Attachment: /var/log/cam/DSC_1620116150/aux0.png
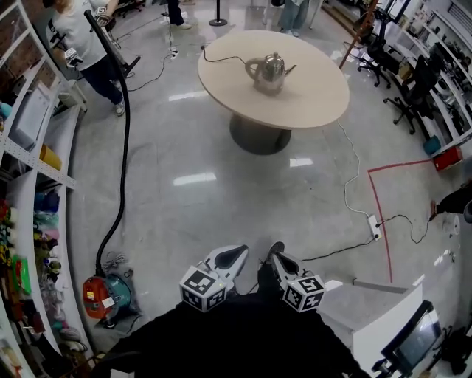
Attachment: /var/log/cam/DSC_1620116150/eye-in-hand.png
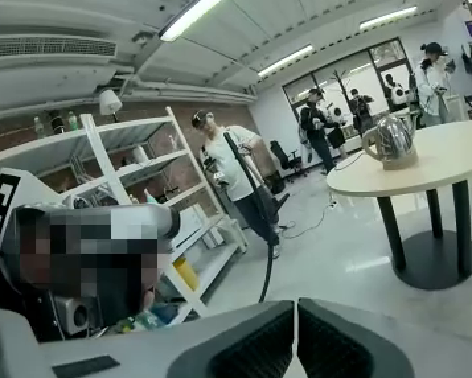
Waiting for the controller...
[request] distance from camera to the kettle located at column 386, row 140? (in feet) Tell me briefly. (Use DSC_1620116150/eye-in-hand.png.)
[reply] Around 2.2 feet.
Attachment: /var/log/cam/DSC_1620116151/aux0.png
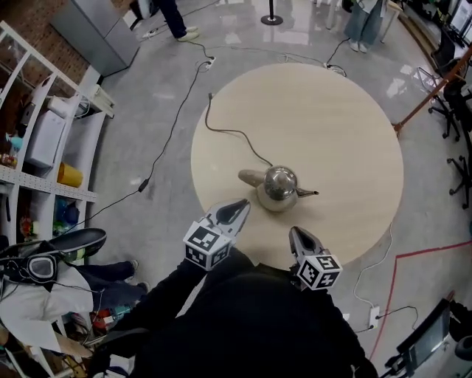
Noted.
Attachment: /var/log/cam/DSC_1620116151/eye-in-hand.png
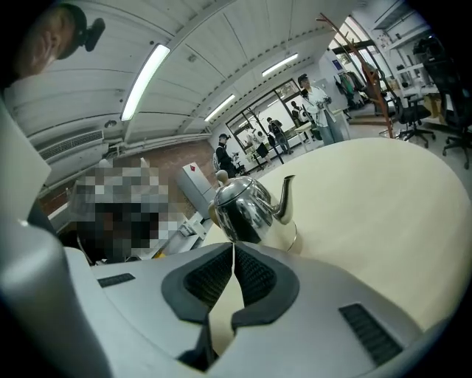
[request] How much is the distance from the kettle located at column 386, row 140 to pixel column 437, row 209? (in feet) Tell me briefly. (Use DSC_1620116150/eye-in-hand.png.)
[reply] approx 2.7 feet
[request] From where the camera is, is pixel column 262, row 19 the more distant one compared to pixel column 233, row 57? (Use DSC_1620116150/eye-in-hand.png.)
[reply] No
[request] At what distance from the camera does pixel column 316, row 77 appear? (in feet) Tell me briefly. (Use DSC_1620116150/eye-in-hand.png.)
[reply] 15.8 feet, roughly.
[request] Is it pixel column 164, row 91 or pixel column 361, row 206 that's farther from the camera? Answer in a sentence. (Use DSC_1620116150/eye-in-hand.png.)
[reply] Pixel column 164, row 91 is farther.
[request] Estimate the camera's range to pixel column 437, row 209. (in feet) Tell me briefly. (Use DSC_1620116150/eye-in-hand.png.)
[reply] 2.9 feet, roughly.
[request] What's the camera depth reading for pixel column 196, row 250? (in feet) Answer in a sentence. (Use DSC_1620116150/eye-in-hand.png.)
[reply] That's 9.3 feet.
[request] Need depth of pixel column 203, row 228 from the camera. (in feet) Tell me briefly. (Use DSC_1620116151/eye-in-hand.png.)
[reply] About 7.8 feet.
